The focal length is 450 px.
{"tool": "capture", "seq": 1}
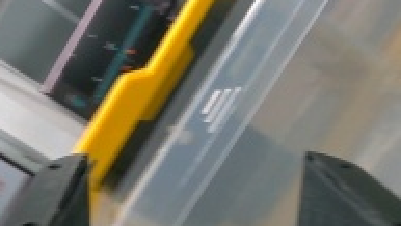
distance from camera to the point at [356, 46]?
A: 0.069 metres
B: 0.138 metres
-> B: 0.138 metres
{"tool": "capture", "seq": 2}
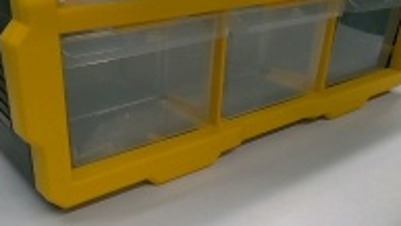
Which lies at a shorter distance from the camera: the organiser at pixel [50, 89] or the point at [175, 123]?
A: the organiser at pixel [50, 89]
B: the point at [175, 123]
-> A: the organiser at pixel [50, 89]
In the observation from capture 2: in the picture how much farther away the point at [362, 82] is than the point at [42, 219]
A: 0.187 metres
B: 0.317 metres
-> A: 0.187 metres
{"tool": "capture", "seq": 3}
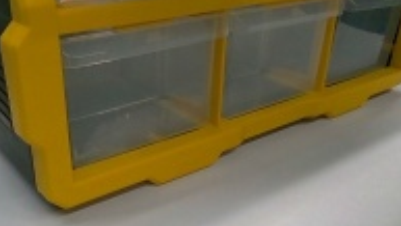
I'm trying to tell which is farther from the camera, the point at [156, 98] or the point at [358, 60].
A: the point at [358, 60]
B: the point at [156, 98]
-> A: the point at [358, 60]
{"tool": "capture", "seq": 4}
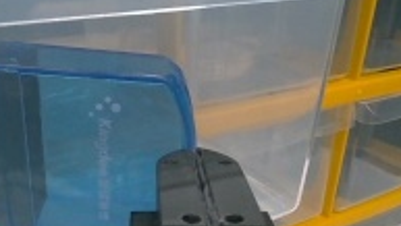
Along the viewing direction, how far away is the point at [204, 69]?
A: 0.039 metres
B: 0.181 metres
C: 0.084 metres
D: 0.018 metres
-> B: 0.181 metres
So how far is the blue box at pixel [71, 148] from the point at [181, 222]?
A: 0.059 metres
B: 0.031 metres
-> A: 0.059 metres
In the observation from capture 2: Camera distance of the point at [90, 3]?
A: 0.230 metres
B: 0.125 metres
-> A: 0.230 metres
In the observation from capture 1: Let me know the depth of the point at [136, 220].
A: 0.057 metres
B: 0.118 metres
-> B: 0.118 metres
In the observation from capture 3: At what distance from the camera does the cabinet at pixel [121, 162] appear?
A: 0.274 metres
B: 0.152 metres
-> A: 0.274 metres
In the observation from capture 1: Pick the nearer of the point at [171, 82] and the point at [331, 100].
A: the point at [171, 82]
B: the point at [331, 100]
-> B: the point at [331, 100]
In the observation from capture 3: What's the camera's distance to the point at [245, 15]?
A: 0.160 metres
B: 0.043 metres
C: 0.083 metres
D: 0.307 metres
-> D: 0.307 metres
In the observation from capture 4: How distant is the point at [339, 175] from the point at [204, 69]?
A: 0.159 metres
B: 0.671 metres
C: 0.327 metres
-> A: 0.159 metres
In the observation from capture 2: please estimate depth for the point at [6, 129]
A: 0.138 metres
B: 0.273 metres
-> B: 0.273 metres
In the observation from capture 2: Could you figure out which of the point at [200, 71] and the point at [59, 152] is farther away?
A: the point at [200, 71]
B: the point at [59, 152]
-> A: the point at [200, 71]
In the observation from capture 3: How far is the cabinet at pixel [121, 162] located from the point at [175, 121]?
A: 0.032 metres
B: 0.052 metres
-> B: 0.052 metres
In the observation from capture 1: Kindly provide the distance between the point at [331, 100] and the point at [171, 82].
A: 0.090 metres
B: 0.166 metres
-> A: 0.090 metres
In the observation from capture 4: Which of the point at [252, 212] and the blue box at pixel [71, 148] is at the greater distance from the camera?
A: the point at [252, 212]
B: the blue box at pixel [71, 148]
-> B: the blue box at pixel [71, 148]
